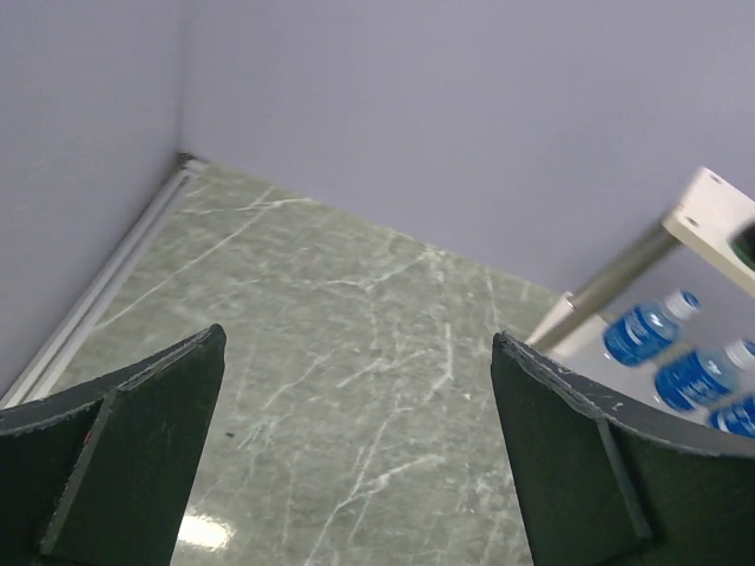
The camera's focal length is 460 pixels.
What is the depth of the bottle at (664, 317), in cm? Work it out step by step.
Physical size: about 12.0 cm
Edge pixels: (610, 354), (695, 297)
Apparent size = sqrt((695 - 610)^2 + (354 - 297)^2) = 102 px
Distance = focal length * physical size / apparent size = 460 * 12.0 / 102 = 54.1 cm
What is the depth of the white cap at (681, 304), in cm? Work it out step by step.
Physical size: about 3.3 cm
Edge pixels: (670, 313), (694, 295)
Apparent size = sqrt((694 - 670)^2 + (313 - 295)^2) = 30 px
Distance = focal length * physical size / apparent size = 460 * 3.3 / 30 = 50.6 cm
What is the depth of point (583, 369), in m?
0.648
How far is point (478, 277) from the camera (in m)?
0.848
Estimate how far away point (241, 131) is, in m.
0.757
